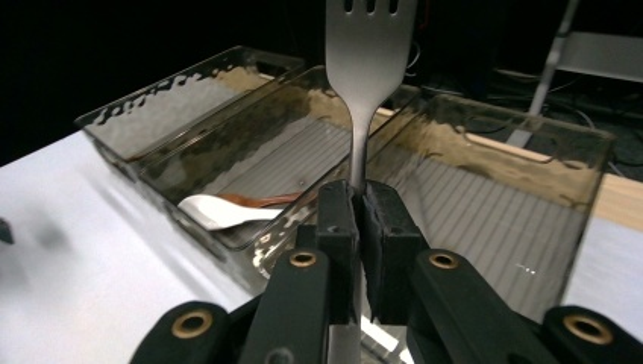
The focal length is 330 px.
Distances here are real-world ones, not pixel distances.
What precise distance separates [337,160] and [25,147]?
89.9 centimetres

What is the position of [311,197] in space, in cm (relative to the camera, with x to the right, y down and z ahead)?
(-0.8, 1.3, 26.1)

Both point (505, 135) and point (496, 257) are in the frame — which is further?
point (505, 135)

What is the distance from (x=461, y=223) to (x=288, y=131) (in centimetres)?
25.3

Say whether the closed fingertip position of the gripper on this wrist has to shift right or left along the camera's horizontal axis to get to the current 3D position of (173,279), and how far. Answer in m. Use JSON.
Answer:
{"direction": "left", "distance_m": 0.145}

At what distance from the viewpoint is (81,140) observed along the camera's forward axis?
1.705 feet

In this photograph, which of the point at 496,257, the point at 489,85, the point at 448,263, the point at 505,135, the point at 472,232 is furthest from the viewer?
the point at 489,85

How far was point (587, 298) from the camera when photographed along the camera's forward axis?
0.808ft

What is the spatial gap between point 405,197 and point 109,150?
0.310 metres

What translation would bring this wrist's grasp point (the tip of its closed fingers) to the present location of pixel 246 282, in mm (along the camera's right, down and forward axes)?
(-69, 74, 151)

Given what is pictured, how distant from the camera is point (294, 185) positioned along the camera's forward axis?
0.376 meters

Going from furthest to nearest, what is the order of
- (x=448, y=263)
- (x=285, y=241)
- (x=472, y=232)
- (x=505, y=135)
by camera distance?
(x=505, y=135) > (x=472, y=232) > (x=285, y=241) > (x=448, y=263)

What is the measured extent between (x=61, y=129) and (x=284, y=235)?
0.950 m

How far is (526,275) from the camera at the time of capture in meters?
0.264

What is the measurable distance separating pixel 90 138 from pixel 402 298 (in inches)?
17.12

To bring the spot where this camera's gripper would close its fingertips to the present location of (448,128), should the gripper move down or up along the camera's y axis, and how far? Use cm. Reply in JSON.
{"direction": "up", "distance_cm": 6.5}

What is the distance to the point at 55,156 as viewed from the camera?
492mm

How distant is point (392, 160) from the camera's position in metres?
0.321

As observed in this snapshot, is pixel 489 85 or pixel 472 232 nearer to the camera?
pixel 472 232

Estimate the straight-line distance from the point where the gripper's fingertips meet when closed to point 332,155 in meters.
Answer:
0.298

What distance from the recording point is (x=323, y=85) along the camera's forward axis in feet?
1.442

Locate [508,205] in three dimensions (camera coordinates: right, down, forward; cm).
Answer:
(18.2, 2.3, 31.8)

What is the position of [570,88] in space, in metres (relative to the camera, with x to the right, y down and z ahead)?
(1.235, -0.461, 1.618)

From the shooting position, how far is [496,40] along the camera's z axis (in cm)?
137.4

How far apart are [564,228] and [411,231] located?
0.965ft

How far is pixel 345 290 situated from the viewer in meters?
0.076

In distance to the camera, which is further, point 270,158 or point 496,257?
point 270,158
